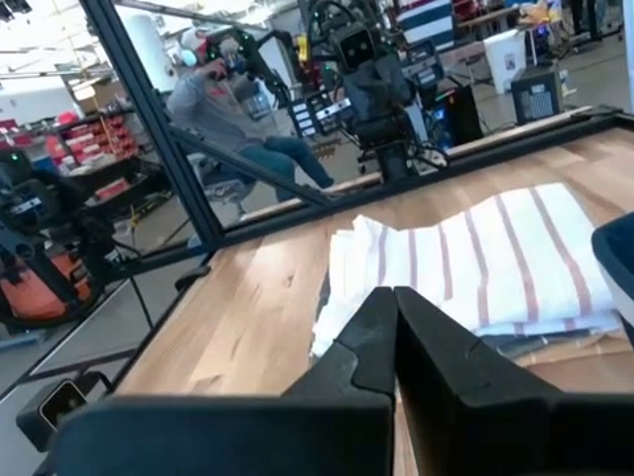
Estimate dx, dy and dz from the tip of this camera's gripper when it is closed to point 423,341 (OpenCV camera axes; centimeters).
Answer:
(-0.1, -0.1, -3.4)

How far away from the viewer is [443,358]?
0.067 m

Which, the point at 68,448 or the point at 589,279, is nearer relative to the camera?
the point at 68,448

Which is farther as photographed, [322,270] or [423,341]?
[322,270]

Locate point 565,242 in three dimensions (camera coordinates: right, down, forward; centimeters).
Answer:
(20.5, 0.4, 33.6)

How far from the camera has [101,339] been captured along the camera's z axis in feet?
9.465

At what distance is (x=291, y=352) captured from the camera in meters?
0.418

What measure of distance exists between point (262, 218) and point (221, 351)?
1.289 feet

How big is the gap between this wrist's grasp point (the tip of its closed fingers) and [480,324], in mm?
240

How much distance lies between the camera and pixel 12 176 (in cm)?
71.1

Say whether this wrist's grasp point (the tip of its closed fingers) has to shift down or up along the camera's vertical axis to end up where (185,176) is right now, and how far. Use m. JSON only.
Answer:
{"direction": "up", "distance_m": 0.127}

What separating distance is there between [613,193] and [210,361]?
48.6 cm

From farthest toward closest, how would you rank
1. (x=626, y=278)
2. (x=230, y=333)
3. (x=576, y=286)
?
(x=230, y=333)
(x=576, y=286)
(x=626, y=278)

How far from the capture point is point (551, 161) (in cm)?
62.7

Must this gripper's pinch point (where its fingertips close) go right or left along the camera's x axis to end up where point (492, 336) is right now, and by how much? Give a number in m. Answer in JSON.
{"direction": "right", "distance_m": 0.119}

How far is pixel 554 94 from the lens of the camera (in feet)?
8.888

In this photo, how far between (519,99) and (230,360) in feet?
9.849

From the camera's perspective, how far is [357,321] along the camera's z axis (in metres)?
0.083

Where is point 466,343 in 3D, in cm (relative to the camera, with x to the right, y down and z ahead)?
(2.6, 1.8, 7.2)

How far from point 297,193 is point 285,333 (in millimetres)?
376

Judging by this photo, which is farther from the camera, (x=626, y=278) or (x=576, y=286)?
(x=576, y=286)

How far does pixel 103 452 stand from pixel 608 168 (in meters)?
0.646

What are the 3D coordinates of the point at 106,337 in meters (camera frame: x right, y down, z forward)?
(-1.349, 0.643, 2.872)

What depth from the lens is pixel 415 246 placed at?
44.2 cm

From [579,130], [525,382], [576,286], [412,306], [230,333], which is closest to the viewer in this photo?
[525,382]

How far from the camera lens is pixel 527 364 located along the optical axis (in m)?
0.293

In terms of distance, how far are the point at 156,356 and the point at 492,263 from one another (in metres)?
0.385
